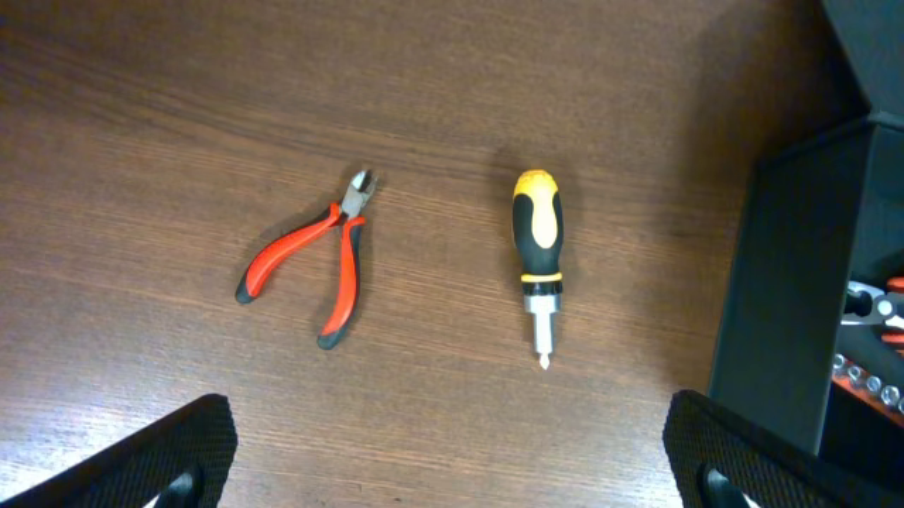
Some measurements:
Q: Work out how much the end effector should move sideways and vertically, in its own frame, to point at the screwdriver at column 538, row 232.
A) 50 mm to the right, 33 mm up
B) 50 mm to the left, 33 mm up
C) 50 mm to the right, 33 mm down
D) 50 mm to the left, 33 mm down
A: C
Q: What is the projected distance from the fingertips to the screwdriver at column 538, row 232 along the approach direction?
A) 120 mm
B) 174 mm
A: B
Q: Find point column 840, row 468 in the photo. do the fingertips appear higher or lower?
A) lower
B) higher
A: B
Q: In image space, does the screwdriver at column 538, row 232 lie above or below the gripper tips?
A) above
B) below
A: A
